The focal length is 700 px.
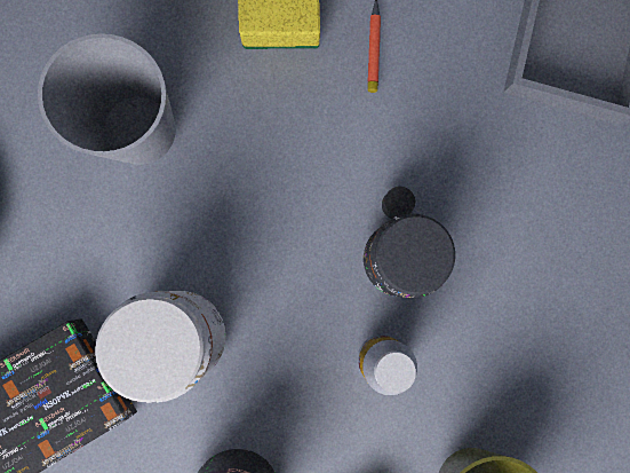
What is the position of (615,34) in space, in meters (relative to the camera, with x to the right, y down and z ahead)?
(0.285, -0.191, 0.639)

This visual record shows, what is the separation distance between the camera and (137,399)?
49.3 centimetres

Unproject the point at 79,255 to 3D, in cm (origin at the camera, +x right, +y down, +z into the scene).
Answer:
(-20.1, 1.7, 62.0)

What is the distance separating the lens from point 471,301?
0.622 metres

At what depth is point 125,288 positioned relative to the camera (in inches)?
24.37

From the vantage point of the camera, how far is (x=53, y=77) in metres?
0.526

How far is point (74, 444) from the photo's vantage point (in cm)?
57.2

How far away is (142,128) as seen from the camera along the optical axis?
625mm

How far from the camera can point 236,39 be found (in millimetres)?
636

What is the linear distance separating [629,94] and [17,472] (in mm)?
606

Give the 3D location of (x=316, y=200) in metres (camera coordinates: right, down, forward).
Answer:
(0.002, -0.032, 0.627)

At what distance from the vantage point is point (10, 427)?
572 mm

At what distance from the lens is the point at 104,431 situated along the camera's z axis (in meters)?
0.573
